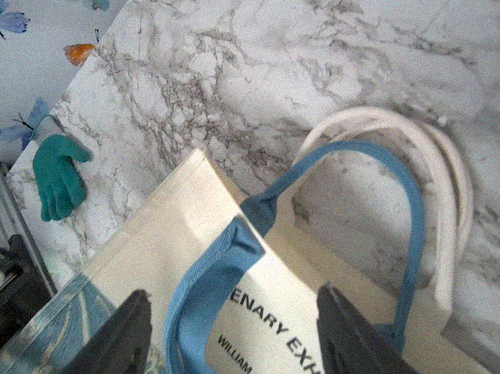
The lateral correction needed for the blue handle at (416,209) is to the right.
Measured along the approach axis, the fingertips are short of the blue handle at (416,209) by 16.3 centimeters.
